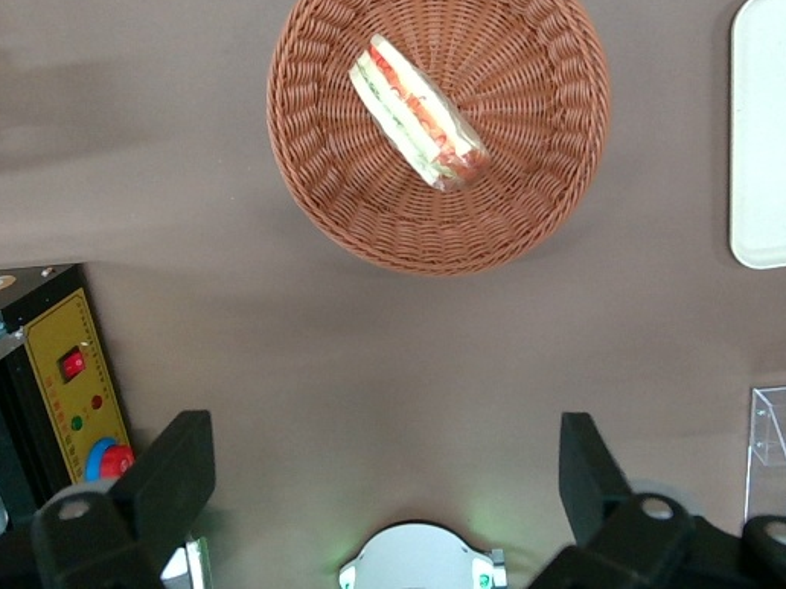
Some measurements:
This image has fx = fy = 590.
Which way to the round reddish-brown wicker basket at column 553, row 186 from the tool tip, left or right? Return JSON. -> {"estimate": "right"}
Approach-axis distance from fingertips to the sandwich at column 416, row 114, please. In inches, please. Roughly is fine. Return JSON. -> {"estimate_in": 13}
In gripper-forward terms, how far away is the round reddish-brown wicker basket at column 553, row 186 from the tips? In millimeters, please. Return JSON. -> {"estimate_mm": 386}
